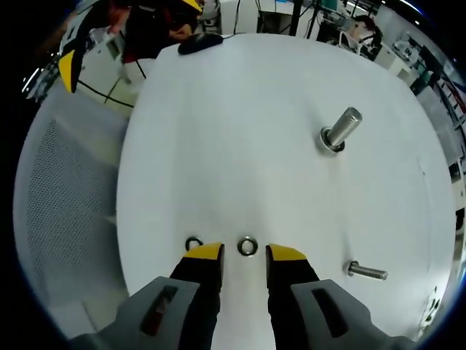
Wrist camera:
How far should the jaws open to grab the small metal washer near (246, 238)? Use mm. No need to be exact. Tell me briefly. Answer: 19 mm or so.
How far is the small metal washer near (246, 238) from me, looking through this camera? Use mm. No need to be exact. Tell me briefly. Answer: Close to 136 mm.
